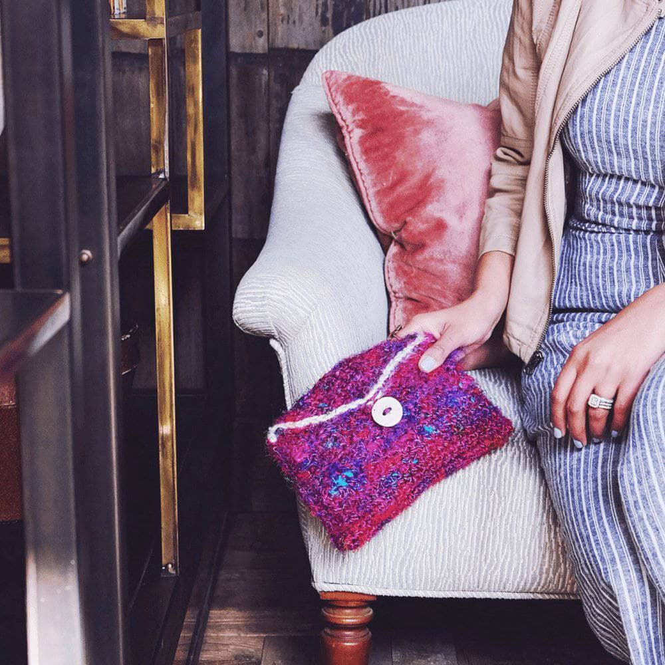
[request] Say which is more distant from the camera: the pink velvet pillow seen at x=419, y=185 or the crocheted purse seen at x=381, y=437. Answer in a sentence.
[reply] Measured from the camera, the farther of the pink velvet pillow seen at x=419, y=185 and the crocheted purse seen at x=381, y=437 is the pink velvet pillow.
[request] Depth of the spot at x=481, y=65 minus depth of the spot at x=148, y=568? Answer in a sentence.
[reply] The spot at x=481, y=65 is more remote from the camera than the spot at x=148, y=568 by 0.31 meters.
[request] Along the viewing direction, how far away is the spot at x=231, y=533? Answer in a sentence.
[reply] The spot at x=231, y=533 lies at roughly 2.39 meters from the camera.
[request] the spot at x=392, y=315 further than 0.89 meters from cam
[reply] yes
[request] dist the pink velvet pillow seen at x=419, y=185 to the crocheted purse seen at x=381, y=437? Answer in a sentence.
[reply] The real-world distance between the pink velvet pillow seen at x=419, y=185 and the crocheted purse seen at x=381, y=437 is approximately 0.45 meters.
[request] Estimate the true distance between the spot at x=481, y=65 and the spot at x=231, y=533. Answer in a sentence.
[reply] A string stretched from the spot at x=481, y=65 to the spot at x=231, y=533 would measure 0.90 meters.
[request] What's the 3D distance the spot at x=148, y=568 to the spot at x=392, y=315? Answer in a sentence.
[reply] The 3D distance between the spot at x=148, y=568 and the spot at x=392, y=315 comes to 0.49 meters.
